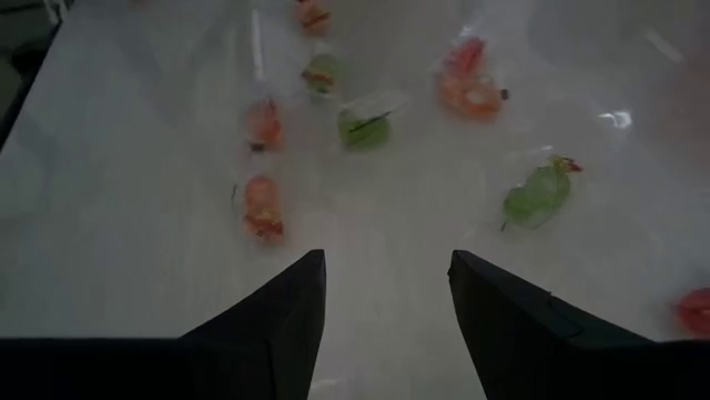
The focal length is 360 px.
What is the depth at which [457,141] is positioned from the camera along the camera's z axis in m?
0.258

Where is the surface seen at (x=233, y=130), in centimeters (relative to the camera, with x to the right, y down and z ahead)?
(-9.6, -5.4, 27.8)

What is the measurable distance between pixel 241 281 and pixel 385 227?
0.091 meters

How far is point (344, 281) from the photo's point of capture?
0.205m

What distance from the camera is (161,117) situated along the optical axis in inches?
11.52

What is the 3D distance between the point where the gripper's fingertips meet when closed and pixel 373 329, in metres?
0.094

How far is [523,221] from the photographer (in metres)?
0.217

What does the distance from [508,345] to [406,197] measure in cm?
16.4

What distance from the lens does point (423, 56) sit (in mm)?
314

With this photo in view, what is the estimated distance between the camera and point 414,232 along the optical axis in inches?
8.63

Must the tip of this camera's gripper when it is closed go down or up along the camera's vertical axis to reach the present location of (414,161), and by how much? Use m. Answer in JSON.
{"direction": "up", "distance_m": 0.046}

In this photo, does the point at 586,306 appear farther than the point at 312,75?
No

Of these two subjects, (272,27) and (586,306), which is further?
(272,27)

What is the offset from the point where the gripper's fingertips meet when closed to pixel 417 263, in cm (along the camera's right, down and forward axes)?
(2.4, 1.7, 9.9)

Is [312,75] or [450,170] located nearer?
[450,170]

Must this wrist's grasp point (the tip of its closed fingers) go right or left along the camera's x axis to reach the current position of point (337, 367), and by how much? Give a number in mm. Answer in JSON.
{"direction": "left", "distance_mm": 21}

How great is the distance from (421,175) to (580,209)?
0.327 feet

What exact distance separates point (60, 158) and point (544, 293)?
0.338 m

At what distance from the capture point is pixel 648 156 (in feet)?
0.786

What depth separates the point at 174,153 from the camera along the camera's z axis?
26.9 centimetres

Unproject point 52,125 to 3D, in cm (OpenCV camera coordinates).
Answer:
(-25.3, -6.3, 29.7)

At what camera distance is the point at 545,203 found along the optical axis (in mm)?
216

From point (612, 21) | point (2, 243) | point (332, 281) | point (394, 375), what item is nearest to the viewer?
point (394, 375)

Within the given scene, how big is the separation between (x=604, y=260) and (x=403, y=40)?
24.1 cm

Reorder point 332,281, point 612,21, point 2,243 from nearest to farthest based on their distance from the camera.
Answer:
point 332,281 < point 2,243 < point 612,21

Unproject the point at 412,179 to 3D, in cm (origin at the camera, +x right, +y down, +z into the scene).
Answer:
(3.6, -1.4, 24.1)
